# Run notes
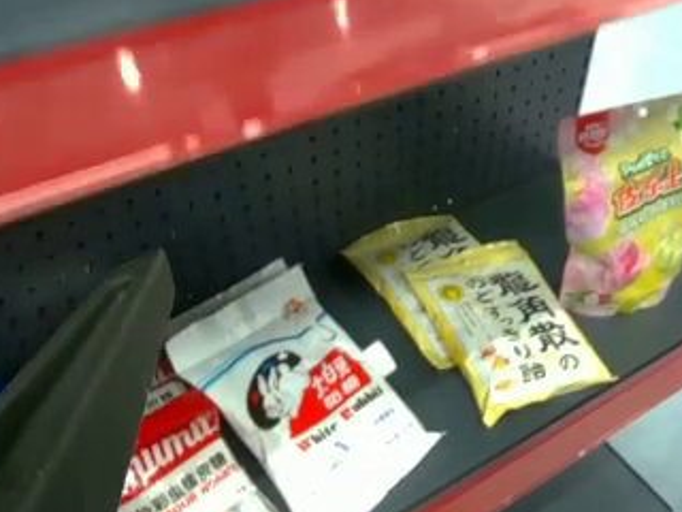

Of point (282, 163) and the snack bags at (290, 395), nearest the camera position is the snack bags at (290, 395).
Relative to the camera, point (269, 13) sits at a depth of 9.1 inches.
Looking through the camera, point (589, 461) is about 36.8 inches away.
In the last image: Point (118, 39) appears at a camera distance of 8.5 inches.
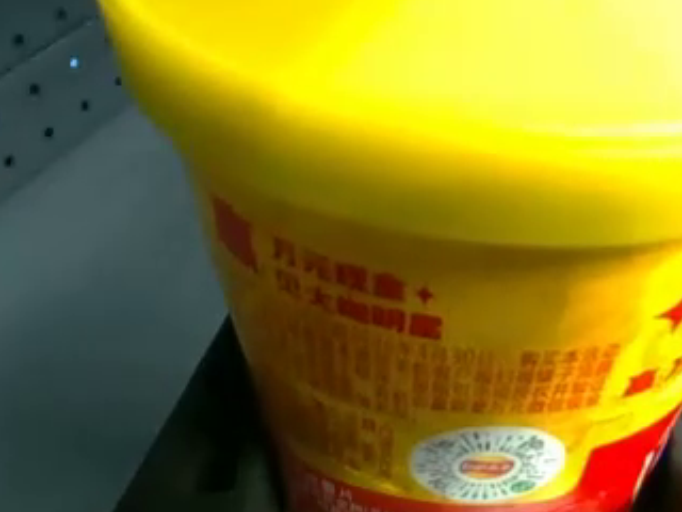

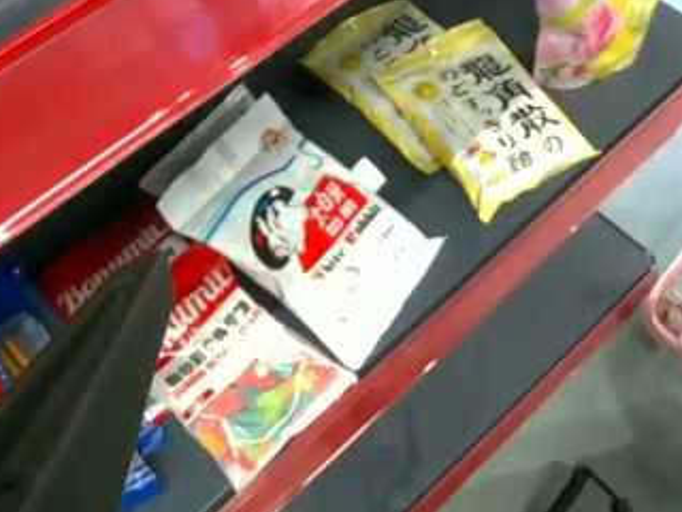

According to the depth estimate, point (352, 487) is 35.1 inches from the camera.
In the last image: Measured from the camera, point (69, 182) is 8.2 inches away.
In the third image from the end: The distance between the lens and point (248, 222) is 26.4 inches.
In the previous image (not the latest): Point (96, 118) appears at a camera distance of 14.7 inches.
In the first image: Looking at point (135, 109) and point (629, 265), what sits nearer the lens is point (135, 109).
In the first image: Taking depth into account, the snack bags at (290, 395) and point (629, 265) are 13.2 inches apart.
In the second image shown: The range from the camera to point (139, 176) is 13.7 inches.
